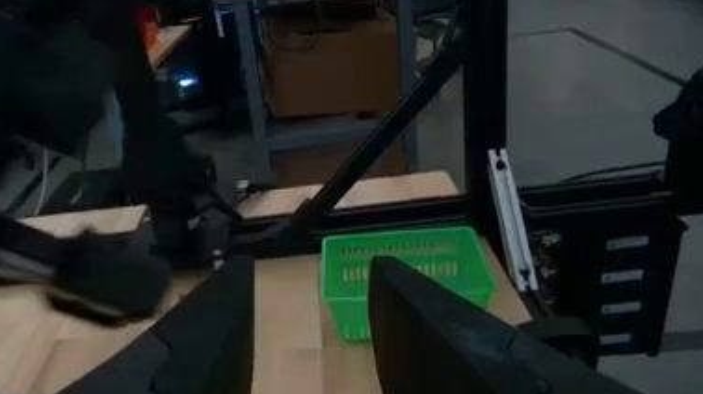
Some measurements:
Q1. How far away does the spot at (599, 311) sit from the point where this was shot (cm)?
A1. 77.7 cm

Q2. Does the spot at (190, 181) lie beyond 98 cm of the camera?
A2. no

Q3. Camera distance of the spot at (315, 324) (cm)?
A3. 60.4 cm

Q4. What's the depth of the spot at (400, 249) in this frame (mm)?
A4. 642 mm

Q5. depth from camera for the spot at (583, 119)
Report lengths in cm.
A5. 331.6 cm

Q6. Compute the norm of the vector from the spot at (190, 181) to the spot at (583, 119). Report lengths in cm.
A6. 299.3 cm

